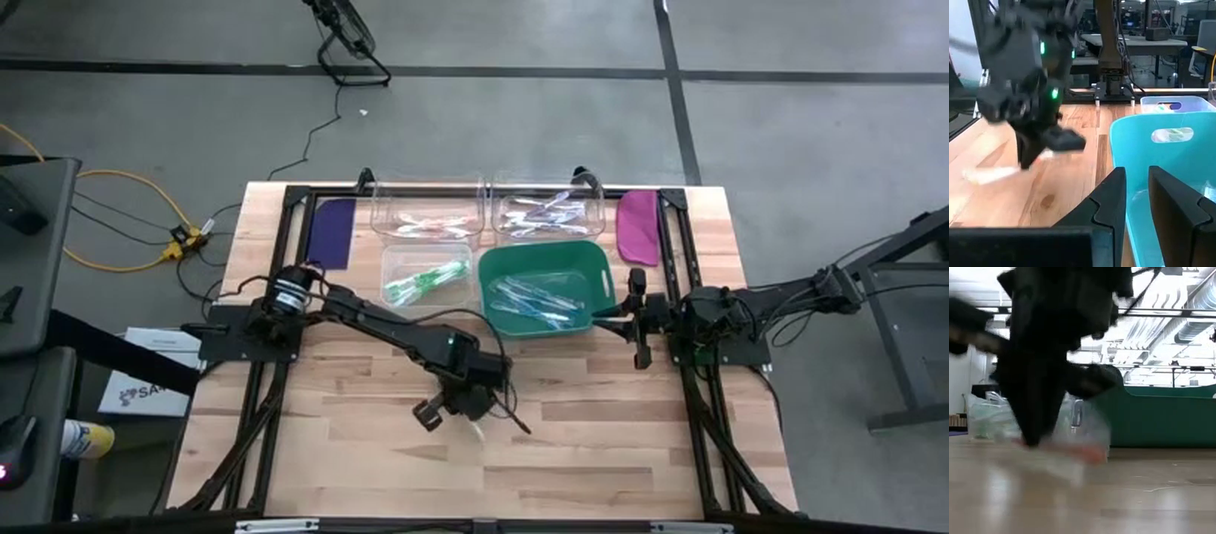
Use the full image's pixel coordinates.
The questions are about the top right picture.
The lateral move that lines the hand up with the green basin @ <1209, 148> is 12.1 centimetres to the right.
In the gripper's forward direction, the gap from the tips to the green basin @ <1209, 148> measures 21.9 centimetres.
